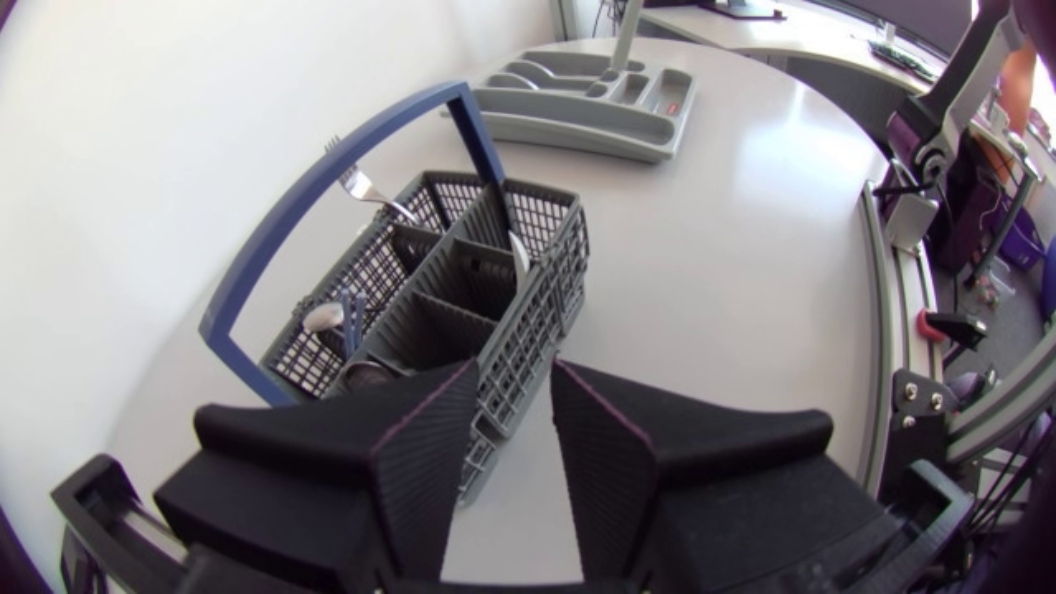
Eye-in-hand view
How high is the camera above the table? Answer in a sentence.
The camera is at 284 mm.
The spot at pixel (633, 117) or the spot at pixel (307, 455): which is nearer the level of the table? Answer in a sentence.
It's the spot at pixel (633, 117).
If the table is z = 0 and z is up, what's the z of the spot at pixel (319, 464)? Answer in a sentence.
Its height is 246 mm.
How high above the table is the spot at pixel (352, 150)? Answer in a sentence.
It's 214 mm up.
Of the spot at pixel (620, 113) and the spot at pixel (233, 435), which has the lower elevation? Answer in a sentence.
The spot at pixel (620, 113) is lower.
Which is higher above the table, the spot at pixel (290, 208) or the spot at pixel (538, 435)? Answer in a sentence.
The spot at pixel (290, 208) is higher.
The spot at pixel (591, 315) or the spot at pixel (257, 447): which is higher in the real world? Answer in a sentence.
It's the spot at pixel (257, 447).
